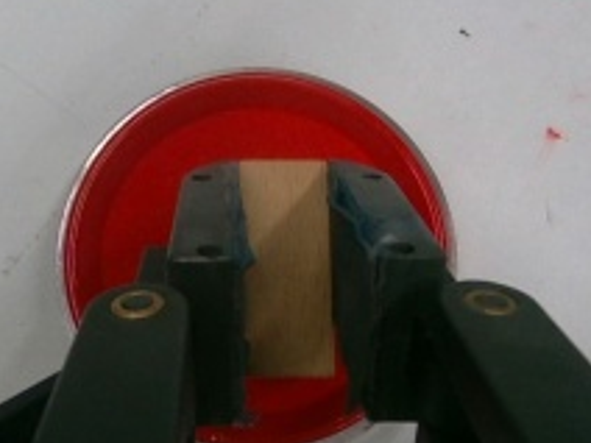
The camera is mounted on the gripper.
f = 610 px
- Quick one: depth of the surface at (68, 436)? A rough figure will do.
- approximately 5 centimeters
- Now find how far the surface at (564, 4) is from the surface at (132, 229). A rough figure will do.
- approximately 12 centimeters
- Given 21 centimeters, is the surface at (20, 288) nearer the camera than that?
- yes
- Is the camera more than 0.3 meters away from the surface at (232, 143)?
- no
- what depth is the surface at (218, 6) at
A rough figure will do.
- approximately 15 centimeters
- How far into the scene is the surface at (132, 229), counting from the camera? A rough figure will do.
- approximately 12 centimeters
